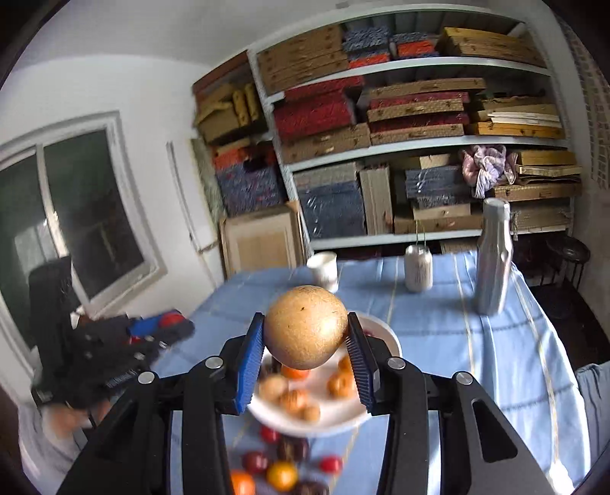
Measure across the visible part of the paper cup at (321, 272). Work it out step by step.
Physical size: about 6.0 cm
Edge pixels: (312, 273), (337, 271)
Apparent size = sqrt((337 - 312)^2 + (273 - 271)^2) = 25 px
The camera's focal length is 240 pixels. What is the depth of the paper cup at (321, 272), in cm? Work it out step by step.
Distance from the camera = focal length * physical size / apparent size = 240 * 6.0 / 25 = 57.6 cm
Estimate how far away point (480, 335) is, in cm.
31.0
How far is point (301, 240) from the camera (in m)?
1.446
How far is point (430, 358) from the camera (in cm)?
31.5
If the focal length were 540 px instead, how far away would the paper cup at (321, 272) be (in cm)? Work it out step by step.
Distance from the camera = focal length * physical size / apparent size = 540 * 6.0 / 25 = 129.6 cm
